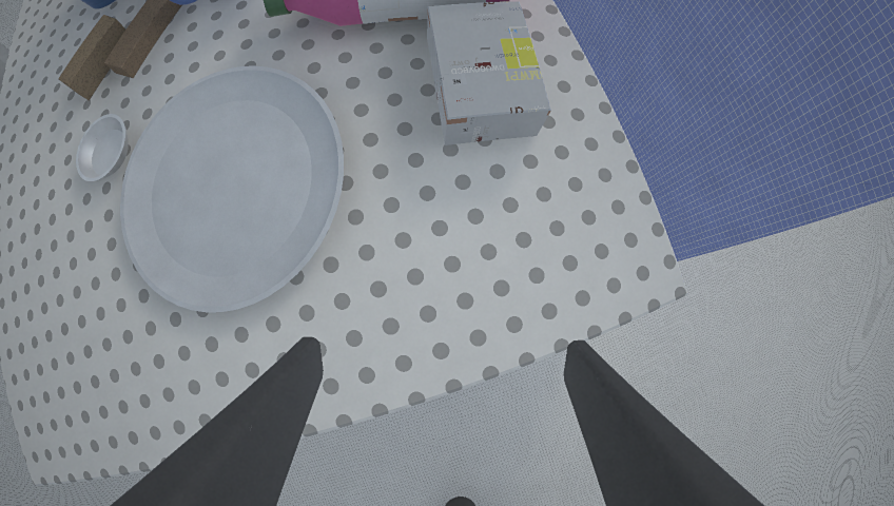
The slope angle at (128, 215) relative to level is 29°.
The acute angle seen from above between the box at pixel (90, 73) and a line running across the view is 62°.
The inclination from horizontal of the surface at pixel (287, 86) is 29°.
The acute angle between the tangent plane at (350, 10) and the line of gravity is 7°.
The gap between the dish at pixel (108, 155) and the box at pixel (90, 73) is 41 millimeters.
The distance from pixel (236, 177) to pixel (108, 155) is 120 millimeters.
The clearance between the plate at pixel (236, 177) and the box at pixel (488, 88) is 59 millimeters.
